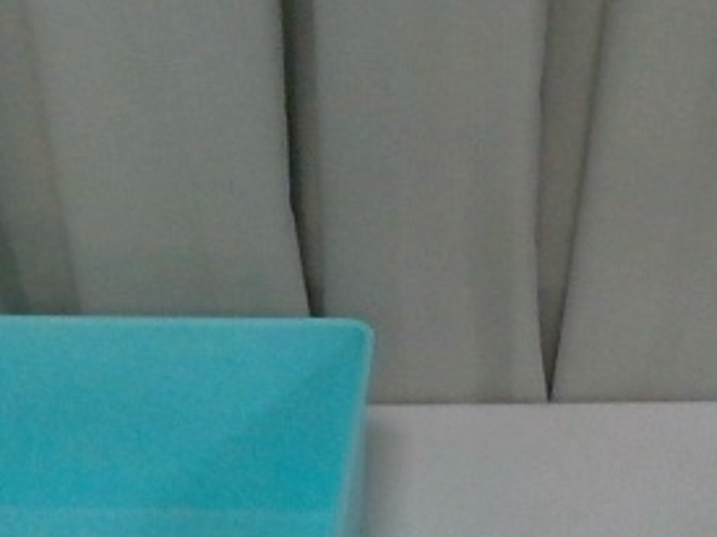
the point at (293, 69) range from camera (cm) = 47.6
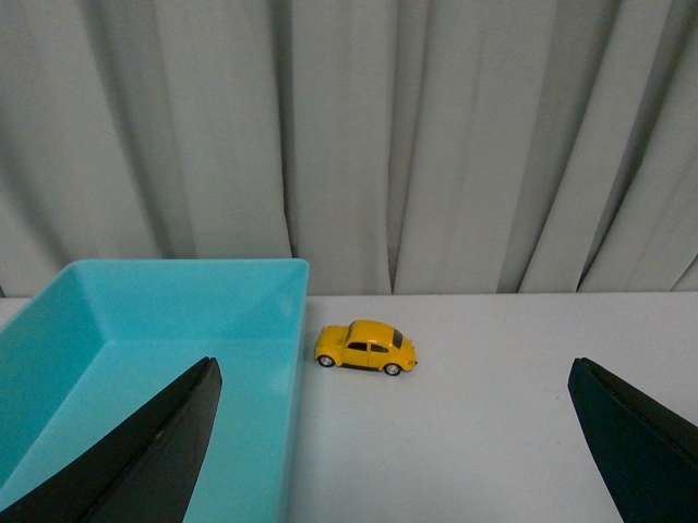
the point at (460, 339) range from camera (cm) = 49.7
